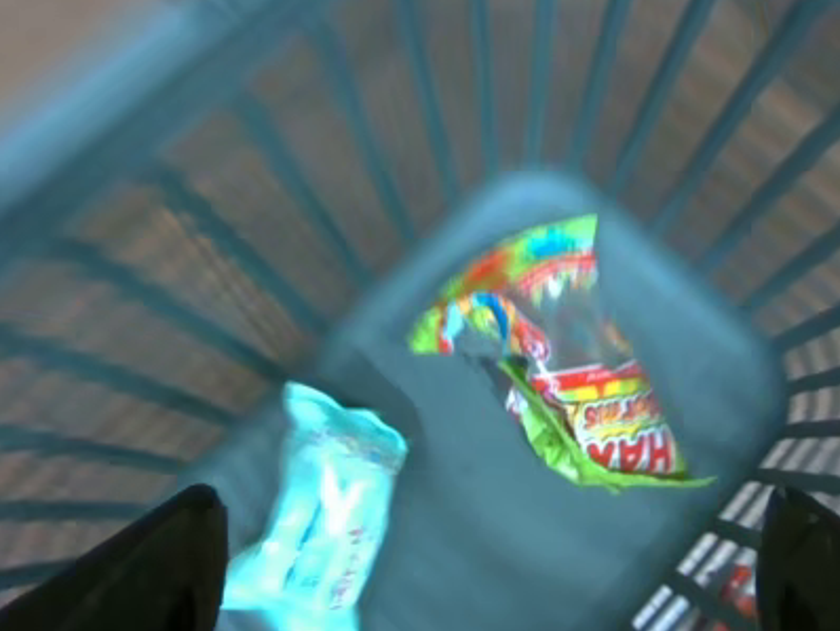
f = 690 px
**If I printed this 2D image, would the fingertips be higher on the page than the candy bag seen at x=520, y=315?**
No.

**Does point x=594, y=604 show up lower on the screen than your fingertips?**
Yes.

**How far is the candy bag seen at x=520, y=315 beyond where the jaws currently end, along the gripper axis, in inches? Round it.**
About 11 inches along the axis.

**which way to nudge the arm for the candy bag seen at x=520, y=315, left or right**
That's right.

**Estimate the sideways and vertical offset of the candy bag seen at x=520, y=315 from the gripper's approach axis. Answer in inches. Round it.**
It's 1 inch to the right and 5 inches down.

